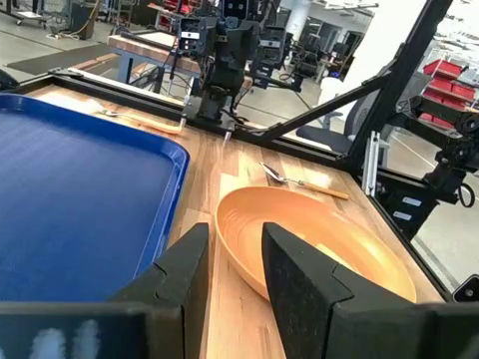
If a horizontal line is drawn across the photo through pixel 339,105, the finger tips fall below it.
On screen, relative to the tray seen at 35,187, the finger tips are lower.
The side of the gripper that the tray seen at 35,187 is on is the left.
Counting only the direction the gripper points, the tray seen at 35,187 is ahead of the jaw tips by 26.6 centimetres.
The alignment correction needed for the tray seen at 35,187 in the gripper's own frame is 22.3 centimetres left and 8.3 centimetres down.
